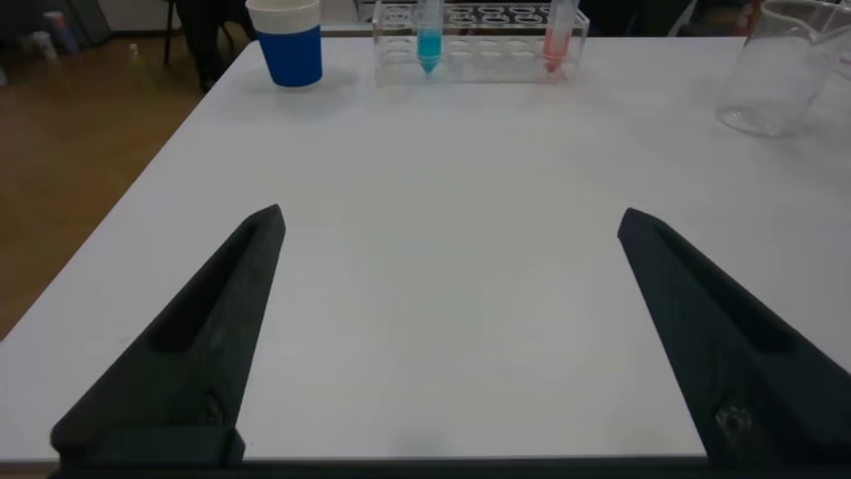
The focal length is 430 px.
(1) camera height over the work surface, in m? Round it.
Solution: around 0.22 m
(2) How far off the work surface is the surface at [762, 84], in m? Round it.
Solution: around 0.05 m
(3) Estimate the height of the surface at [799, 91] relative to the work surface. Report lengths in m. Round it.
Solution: around 0.05 m
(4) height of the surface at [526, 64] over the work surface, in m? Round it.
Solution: around 0.02 m
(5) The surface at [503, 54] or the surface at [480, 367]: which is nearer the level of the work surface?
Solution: the surface at [480, 367]
